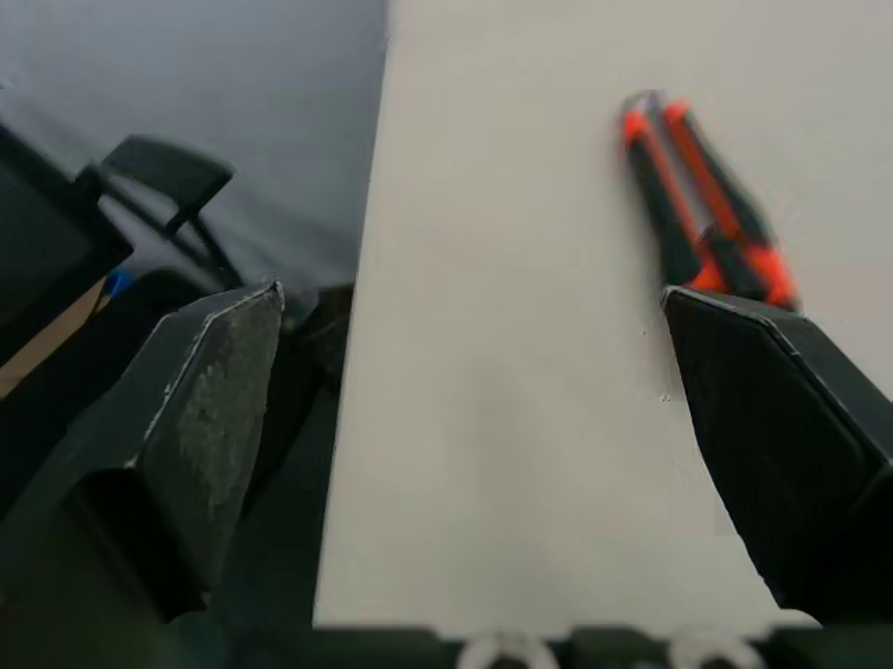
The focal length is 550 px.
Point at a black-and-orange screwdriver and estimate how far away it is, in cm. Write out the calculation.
Location: (715, 237)
Endpoints: (655, 231), (741, 189)
Size in the image = sqrt((741 - 655)^2 + (231 - 189)^2) = 96 px
Physical size: about 3.6 cm
Depth = focal length * physical size / size in the image = 550 * 3.6 / 96 = 20.6 cm
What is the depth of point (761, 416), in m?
0.072
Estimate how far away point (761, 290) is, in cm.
17.4
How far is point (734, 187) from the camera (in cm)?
20.8
